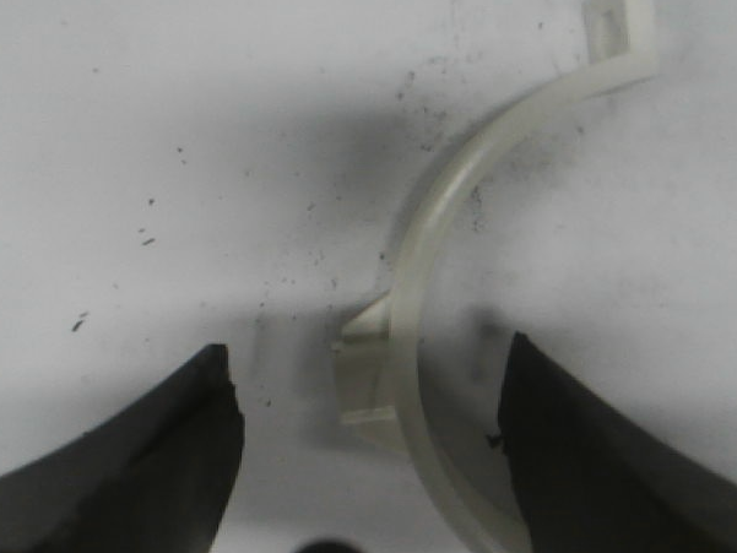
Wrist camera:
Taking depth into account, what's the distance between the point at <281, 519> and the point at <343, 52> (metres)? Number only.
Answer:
0.11
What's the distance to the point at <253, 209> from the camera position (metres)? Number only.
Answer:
0.14
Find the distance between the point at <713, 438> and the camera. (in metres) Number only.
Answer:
0.15
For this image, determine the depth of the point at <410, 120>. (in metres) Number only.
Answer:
0.14
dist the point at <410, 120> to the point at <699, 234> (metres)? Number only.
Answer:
0.07
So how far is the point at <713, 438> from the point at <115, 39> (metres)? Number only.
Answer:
0.17
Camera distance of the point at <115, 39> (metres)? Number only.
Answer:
0.14
